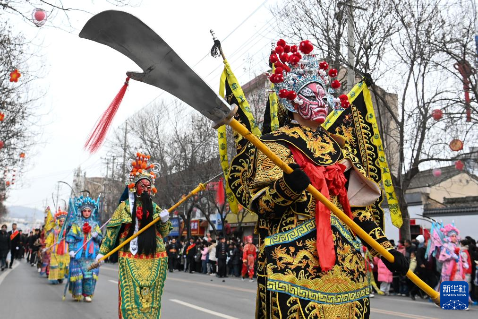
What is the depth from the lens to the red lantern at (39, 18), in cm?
734.4
